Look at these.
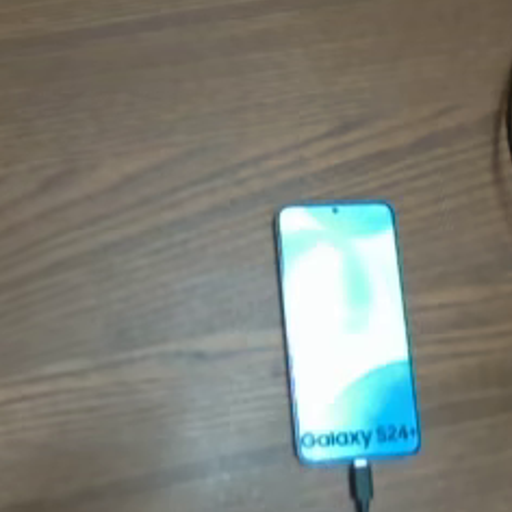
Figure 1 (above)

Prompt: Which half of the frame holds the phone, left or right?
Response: Right

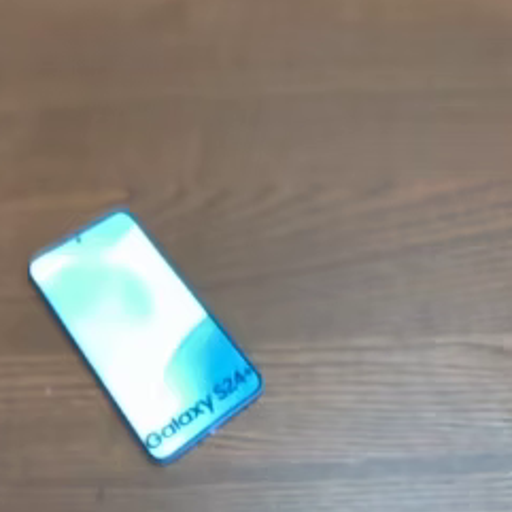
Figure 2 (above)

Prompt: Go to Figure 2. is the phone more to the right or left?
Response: Left

